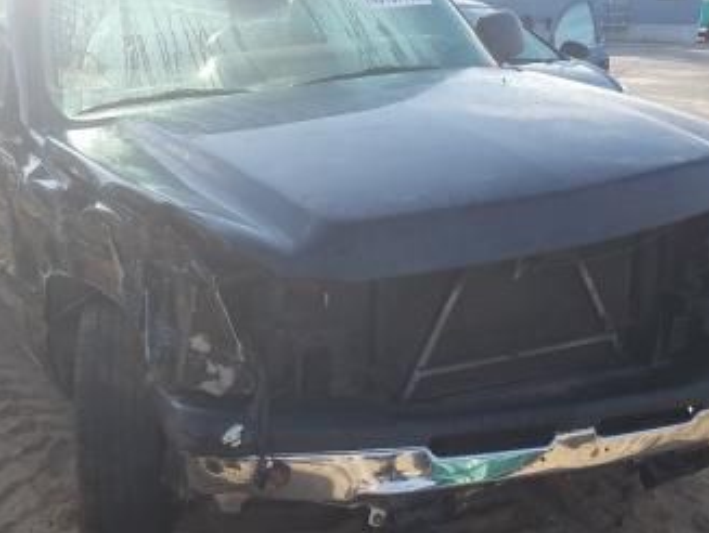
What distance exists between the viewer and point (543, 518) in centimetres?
353

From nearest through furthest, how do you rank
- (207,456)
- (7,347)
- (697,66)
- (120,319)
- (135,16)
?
1. (207,456)
2. (120,319)
3. (135,16)
4. (7,347)
5. (697,66)

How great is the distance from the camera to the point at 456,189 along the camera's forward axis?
2.61 m

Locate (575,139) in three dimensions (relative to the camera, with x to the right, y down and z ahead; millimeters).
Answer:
(586, -336, 2957)

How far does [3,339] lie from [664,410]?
360 centimetres

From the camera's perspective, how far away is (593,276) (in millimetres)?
2780

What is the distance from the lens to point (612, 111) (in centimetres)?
327

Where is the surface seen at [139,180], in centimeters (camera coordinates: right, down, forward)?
(-55, -22, 283)

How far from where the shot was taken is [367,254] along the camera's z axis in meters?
2.43

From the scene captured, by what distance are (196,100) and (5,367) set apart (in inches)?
81.2

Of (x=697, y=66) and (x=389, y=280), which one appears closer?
(x=389, y=280)

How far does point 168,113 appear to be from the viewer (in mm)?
3367

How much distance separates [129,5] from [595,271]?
191 centimetres

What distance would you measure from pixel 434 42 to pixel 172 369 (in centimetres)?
199

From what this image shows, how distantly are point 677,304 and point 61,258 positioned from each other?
176 cm

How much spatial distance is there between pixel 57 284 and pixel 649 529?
6.64ft

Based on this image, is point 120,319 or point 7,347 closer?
point 120,319

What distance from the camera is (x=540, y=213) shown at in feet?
8.46

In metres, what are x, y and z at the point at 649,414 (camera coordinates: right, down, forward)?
(0.71, 0.36, 2.68)

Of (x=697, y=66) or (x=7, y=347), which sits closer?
(x=7, y=347)

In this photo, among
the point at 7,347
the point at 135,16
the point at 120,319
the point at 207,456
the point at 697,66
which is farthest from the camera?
the point at 697,66

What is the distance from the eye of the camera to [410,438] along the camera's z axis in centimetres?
246

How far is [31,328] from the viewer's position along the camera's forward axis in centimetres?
376
